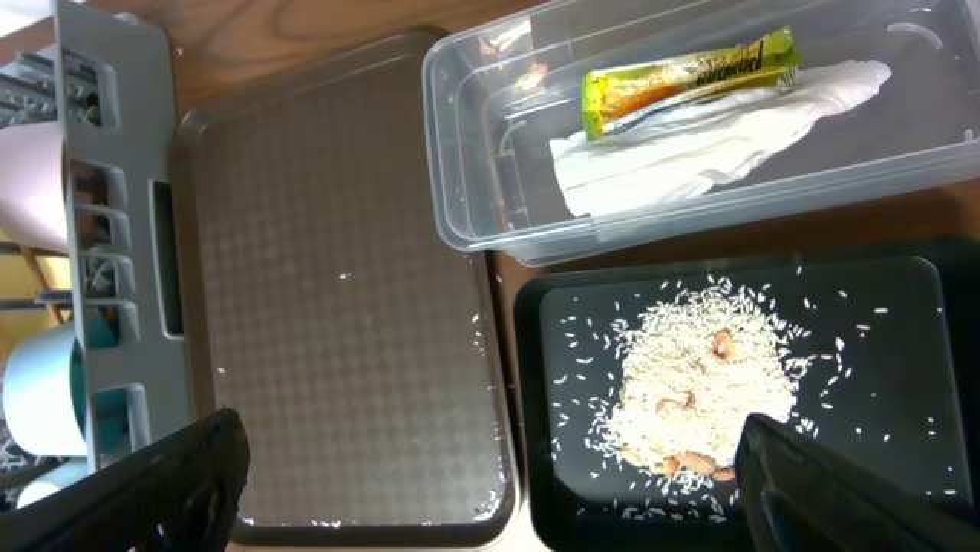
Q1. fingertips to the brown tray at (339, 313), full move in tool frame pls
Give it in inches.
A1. left by 5.0 in, down by 5.3 in, forward by 11.7 in

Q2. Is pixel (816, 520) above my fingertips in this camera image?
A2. no

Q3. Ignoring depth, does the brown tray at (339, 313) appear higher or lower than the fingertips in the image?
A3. higher

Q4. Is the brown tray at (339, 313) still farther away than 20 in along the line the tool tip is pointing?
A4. no

